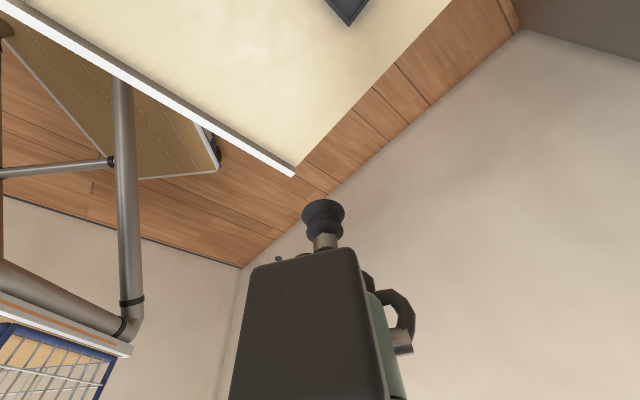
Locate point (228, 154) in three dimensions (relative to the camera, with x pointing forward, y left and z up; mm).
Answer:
(1321, 515, 256)

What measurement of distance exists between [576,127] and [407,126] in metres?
0.666

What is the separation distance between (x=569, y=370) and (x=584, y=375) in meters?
0.021

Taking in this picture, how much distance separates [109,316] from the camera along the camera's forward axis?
1.875ft

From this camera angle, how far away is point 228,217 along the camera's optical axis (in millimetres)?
1693

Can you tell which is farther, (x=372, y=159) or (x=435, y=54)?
(x=372, y=159)

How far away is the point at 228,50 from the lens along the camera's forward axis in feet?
0.892

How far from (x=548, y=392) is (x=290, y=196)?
134.8 centimetres

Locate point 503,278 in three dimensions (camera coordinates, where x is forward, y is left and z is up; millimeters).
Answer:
(655, -512, -219)

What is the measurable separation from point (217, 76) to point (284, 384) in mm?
332

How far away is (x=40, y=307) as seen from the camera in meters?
0.447

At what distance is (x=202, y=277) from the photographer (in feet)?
6.376

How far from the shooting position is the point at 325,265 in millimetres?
63

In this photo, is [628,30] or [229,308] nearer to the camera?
[628,30]

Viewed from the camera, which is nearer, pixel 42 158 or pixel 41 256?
pixel 42 158

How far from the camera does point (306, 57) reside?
0.281 metres

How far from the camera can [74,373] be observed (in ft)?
4.066

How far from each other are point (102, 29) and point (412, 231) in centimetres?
97.7

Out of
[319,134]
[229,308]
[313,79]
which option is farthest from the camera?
[229,308]

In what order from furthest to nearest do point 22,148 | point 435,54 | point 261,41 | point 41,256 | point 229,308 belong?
point 229,308
point 41,256
point 22,148
point 435,54
point 261,41

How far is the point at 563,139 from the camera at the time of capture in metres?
0.688

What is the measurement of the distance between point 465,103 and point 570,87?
334 mm

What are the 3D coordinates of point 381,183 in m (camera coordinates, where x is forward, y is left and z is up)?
(1.224, -0.321, 0.086)
